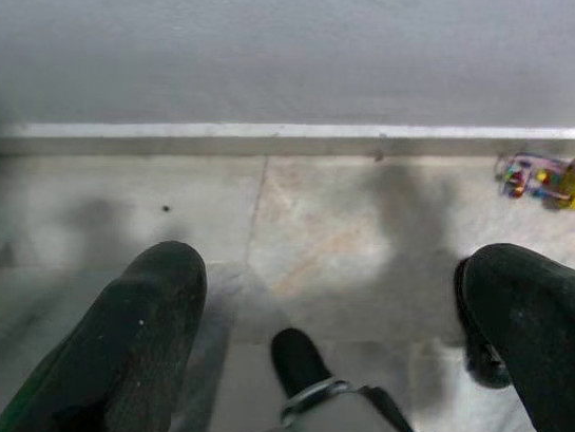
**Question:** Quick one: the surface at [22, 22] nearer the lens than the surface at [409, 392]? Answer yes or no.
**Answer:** Yes.

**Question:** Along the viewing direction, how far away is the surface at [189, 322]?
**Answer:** 9.2 centimetres.

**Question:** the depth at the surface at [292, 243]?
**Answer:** Roughly 66.6 centimetres from the viewpoint.

